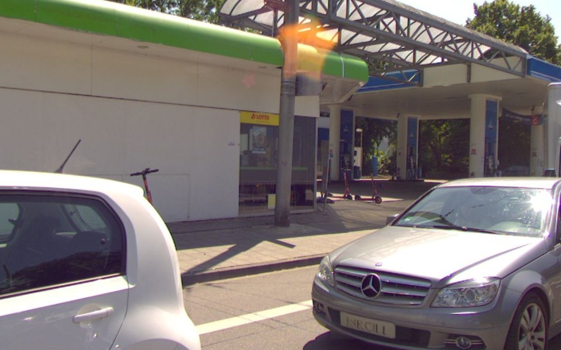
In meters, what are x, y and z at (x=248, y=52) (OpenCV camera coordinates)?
(-0.66, -2.38, 10.79)

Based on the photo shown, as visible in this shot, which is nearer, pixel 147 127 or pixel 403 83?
pixel 147 127

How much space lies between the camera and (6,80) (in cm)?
848

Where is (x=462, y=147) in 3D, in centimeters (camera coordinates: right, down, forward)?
(1590, -235, 4935)

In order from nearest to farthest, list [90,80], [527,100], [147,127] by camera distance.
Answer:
[90,80] → [147,127] → [527,100]

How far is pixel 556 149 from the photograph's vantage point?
38.6 feet

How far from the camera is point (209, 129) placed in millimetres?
11653

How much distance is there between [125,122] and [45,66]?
5.99ft

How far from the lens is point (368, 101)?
105 feet

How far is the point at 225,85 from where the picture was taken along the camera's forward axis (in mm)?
11862

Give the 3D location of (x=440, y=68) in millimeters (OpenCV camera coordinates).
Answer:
(6974, -4562, 24529)

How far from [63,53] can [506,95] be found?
2530 centimetres

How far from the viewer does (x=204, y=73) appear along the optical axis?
37.5 ft

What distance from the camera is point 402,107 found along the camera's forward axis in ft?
119

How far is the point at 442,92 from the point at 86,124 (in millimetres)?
21520

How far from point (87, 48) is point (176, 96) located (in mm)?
2088

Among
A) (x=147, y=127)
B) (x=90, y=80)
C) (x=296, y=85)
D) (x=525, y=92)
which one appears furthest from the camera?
(x=525, y=92)

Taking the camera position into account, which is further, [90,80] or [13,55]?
[90,80]

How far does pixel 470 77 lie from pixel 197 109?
15.8 m

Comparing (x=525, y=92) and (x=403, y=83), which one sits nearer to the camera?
(x=403, y=83)

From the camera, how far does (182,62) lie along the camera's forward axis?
434 inches

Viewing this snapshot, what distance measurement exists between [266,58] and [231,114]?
159cm

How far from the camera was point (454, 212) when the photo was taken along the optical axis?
6348 millimetres
